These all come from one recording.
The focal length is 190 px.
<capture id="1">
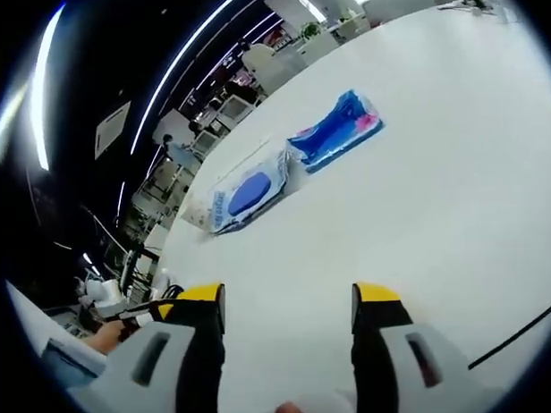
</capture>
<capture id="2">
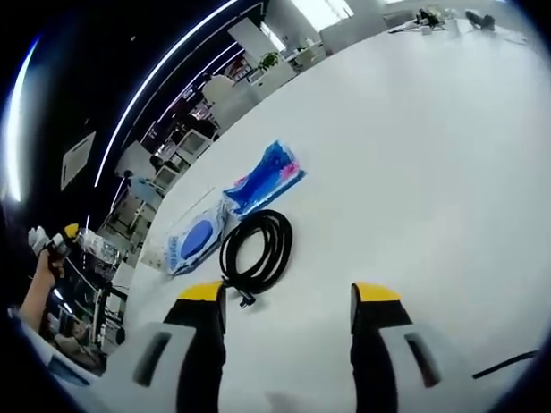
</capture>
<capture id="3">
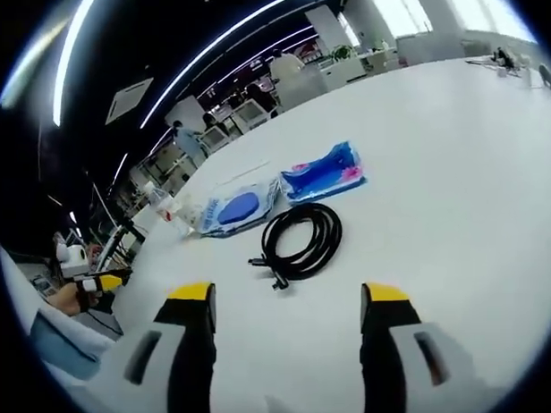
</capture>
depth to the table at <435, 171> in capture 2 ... 13.0 cm
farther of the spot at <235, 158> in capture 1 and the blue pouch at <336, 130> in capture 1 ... the spot at <235, 158> in capture 1
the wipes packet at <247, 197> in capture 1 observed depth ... 33.3 cm
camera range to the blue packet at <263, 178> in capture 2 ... 30.3 cm
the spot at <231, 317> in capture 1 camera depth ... 21.2 cm
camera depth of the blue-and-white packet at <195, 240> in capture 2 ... 34.9 cm
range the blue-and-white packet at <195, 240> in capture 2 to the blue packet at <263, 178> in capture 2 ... 18.6 cm
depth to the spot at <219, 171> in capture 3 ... 77.1 cm
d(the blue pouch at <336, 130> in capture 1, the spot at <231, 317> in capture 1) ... 29.8 cm
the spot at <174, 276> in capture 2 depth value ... 35.9 cm
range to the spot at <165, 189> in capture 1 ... 491.6 cm
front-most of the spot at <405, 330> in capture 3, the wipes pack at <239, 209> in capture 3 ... the spot at <405, 330> in capture 3
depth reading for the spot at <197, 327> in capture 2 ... 6.3 cm
